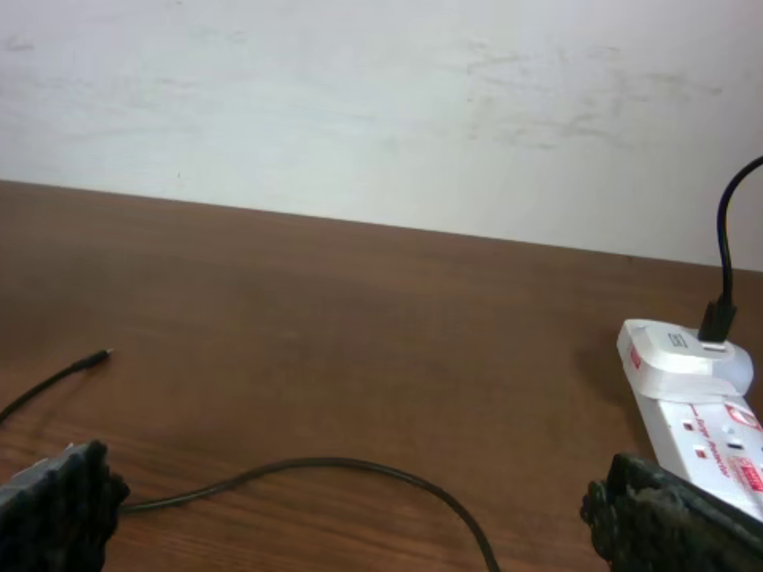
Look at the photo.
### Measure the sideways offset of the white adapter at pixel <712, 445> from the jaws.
20.5 cm to the right.

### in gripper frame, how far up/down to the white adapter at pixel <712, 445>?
14.0 cm down.

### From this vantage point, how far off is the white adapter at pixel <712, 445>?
~30.0 cm.

